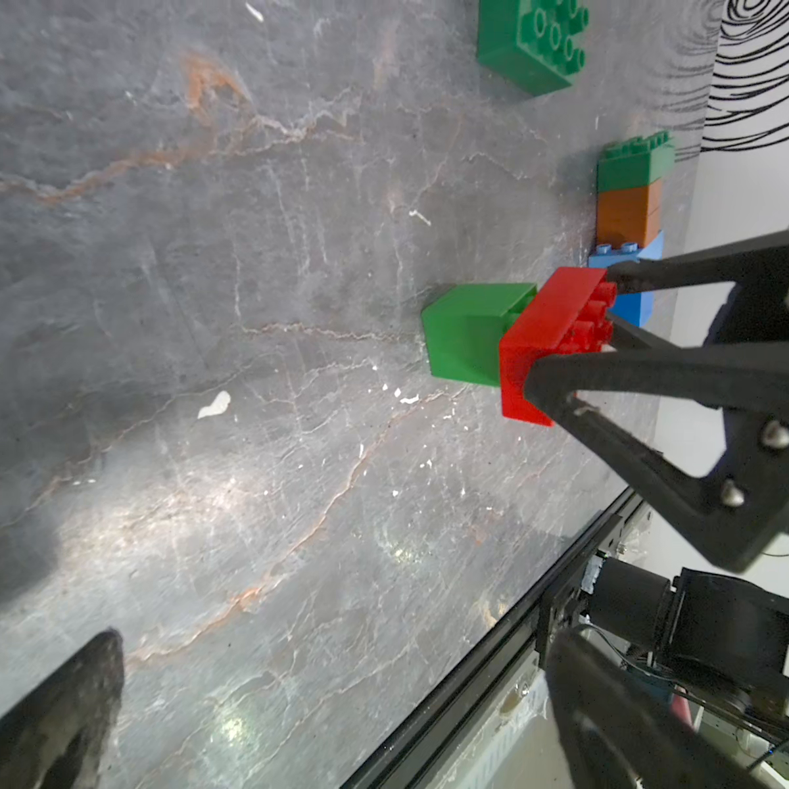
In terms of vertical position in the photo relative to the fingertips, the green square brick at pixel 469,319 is further up.
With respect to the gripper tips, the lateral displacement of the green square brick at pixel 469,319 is 5.7 cm right.
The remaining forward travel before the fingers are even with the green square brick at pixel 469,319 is 11.5 cm.
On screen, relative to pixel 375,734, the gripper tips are higher.
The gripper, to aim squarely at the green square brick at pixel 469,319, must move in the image up.
